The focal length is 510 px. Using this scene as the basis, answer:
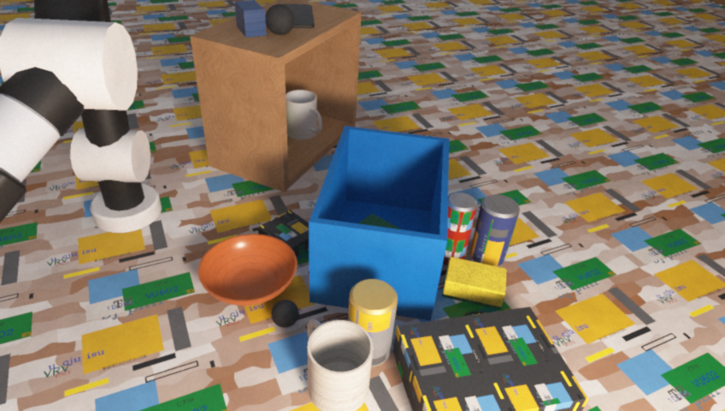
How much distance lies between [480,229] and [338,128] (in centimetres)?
53.0

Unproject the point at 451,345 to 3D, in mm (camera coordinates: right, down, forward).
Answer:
(124, 194, 710)

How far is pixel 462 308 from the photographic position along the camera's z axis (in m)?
0.849

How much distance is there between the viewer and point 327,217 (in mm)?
843

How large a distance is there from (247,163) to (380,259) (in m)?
0.455

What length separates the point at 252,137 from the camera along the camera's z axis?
1039 mm

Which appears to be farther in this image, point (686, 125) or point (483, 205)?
point (686, 125)

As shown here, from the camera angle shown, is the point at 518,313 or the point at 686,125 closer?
the point at 518,313

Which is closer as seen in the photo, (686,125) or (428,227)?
(428,227)

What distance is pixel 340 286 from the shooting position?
0.808 metres

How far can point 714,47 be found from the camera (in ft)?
6.664

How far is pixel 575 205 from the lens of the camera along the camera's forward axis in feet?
3.630

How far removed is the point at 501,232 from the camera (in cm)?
87.9

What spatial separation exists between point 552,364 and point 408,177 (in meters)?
0.451

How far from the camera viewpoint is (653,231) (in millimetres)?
1047

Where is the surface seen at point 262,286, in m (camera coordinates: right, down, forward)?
(-0.167, 0.136, 0.858)

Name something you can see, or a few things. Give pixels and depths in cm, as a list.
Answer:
- mug (338,355): 73.9 cm
- ball (279,19): 96.4 cm
- box (288,231): 93.8 cm
- sponge (474,282): 84.4 cm

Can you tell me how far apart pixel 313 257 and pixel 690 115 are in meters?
1.320
